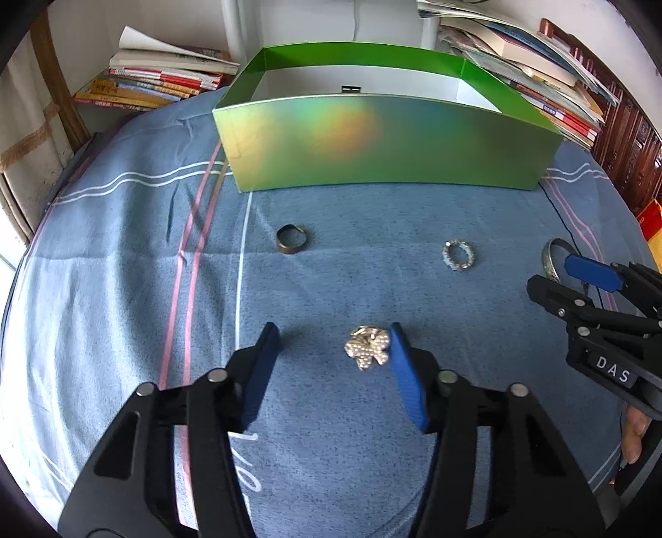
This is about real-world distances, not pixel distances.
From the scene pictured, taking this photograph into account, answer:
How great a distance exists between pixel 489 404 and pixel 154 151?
14.23 inches

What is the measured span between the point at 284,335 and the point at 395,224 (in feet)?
0.33

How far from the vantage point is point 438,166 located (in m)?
0.17

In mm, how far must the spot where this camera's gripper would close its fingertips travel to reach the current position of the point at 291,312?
23

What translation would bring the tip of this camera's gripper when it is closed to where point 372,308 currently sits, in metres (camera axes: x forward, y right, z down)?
(0.005, 0.023, -0.010)

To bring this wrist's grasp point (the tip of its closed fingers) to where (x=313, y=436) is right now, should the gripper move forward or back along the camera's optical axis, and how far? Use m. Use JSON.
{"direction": "back", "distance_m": 0.030}

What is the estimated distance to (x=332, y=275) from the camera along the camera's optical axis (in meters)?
0.15

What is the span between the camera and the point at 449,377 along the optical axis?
7.3cm

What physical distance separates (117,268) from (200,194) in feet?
0.30

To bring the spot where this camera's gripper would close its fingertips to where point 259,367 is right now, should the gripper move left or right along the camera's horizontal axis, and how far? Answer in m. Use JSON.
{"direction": "left", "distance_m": 0.026}

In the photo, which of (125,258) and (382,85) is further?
(382,85)

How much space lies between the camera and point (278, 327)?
0.13 m

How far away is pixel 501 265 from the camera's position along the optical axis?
14.8 cm

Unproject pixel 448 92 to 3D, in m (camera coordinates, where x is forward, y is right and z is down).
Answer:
(0.277, 0.169, -0.244)

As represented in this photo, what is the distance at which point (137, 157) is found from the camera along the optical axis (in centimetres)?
22.4

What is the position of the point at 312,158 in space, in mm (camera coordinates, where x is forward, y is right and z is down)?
(159, -12, -70)

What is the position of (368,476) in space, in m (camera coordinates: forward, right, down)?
(0.089, 0.018, 0.102)

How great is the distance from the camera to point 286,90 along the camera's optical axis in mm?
269

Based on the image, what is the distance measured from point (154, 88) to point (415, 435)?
515 millimetres

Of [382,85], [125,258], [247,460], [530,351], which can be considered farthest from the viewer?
[382,85]

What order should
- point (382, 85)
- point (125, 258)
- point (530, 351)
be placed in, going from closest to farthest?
point (530, 351)
point (125, 258)
point (382, 85)

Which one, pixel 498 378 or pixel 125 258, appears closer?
pixel 498 378

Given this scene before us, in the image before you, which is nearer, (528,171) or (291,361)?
(291,361)

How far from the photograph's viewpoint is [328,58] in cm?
24.0

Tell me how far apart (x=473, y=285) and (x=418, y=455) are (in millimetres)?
104

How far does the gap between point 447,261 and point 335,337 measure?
0.273 ft

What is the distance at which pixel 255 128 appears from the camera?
0.13 metres
